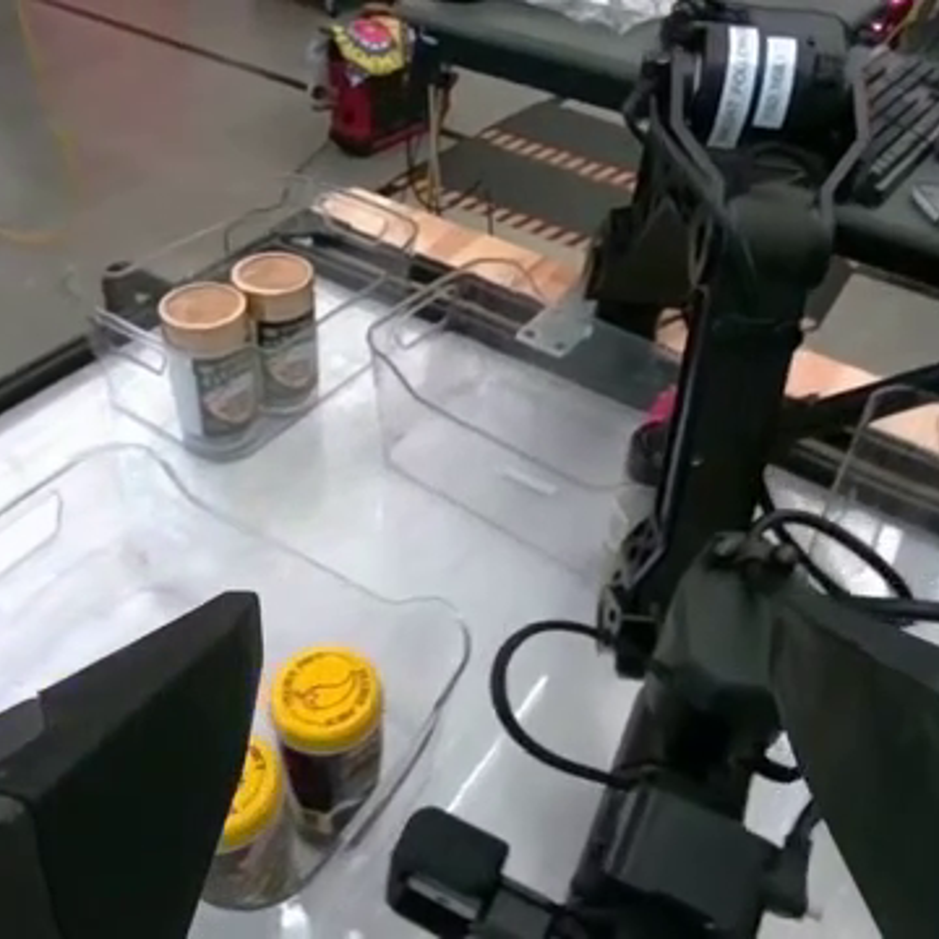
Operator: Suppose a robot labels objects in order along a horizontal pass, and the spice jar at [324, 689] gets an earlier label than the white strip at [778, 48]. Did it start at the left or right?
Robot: left
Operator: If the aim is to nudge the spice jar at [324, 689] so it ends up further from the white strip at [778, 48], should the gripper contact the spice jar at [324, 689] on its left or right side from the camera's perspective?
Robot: right
